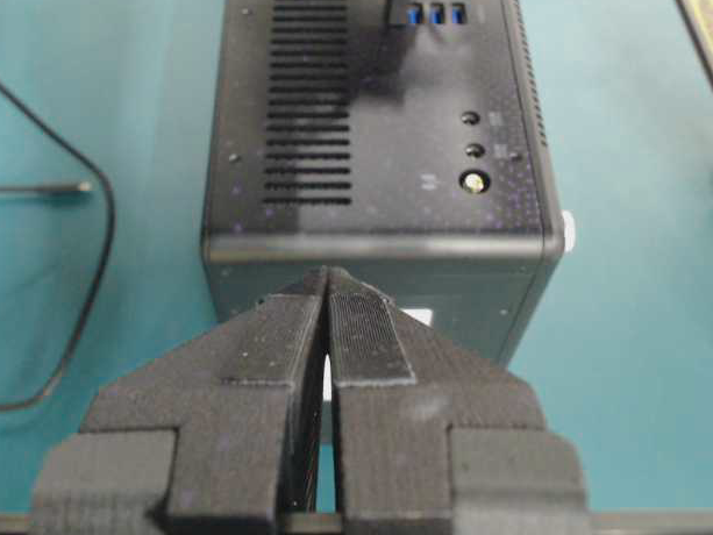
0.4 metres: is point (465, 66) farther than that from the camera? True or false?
false

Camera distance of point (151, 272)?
about 0.464 metres

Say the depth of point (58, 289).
about 0.456 metres

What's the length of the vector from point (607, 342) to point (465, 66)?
about 0.231 metres

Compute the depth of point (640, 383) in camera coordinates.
about 0.439 metres

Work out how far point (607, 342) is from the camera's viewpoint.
about 0.452 metres

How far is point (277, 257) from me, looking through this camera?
about 0.249 metres

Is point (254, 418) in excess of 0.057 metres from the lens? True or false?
true

